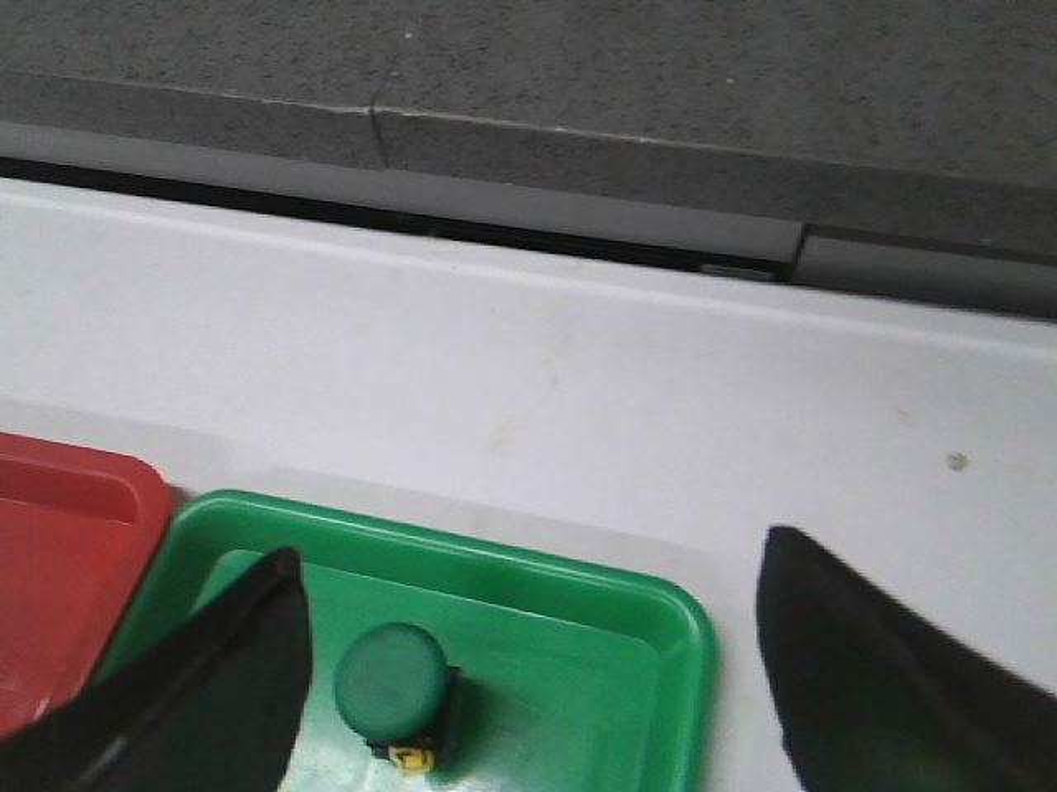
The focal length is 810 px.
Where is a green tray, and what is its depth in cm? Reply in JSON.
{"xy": [661, 596], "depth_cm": 33.6}
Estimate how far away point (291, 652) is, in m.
0.10
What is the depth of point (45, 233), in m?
0.51
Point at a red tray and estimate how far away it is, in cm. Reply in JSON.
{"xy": [66, 561], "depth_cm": 39.2}
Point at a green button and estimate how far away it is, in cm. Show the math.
Pixel: (392, 685)
Edges: (333, 679), (447, 707)
Span in pixels = sqrt((447 - 333)^2 + (707 - 679)^2) = 117 px
Actual span: about 4.0 cm
Depth = focal length * actual span / span in pixels = 810 * 4.0 / 117 = 27.7 cm
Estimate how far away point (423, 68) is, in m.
0.42
